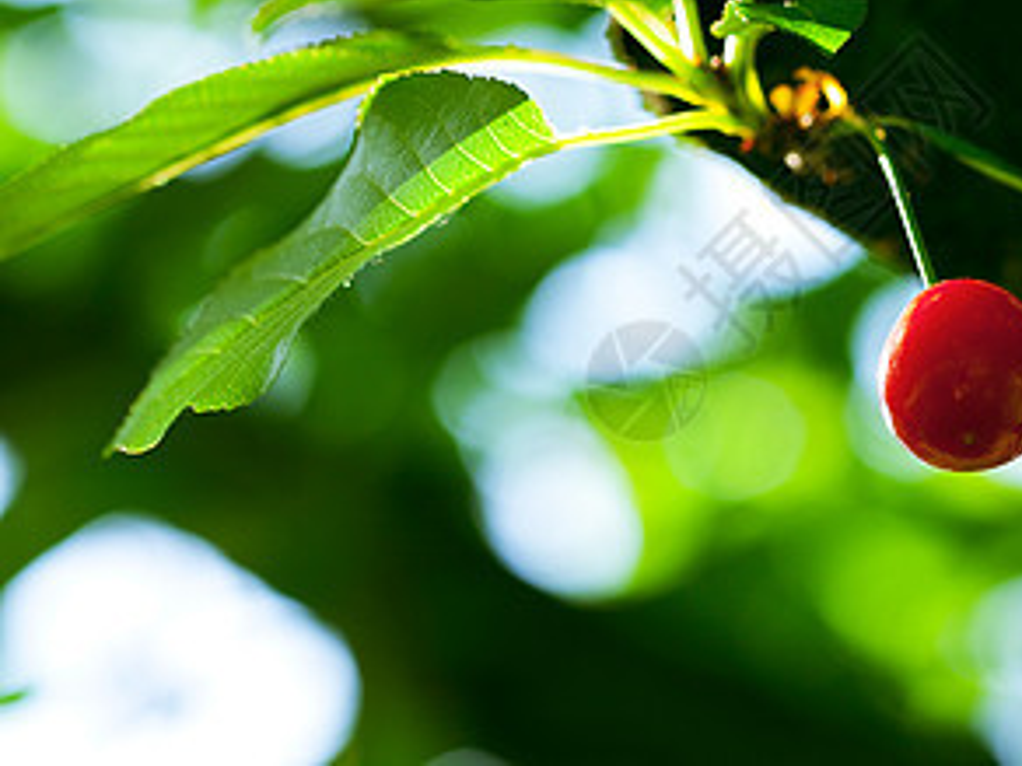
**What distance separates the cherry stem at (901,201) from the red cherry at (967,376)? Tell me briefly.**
2.5 centimeters

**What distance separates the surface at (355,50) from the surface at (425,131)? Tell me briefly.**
2.2 centimeters

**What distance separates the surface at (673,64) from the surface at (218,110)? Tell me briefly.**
5.3 centimeters

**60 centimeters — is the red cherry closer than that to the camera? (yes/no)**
yes

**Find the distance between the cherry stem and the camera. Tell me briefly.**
Close to 30.8 centimeters.

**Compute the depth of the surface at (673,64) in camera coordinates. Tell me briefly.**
Around 31.3 centimeters.

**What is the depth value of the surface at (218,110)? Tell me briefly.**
About 29.8 centimeters from the camera.

